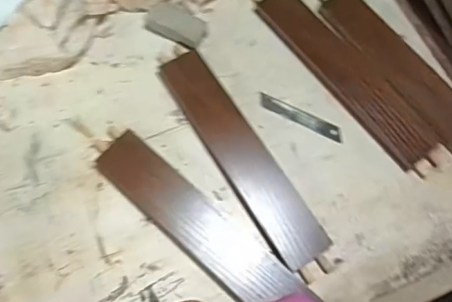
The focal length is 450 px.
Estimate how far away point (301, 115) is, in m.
0.50
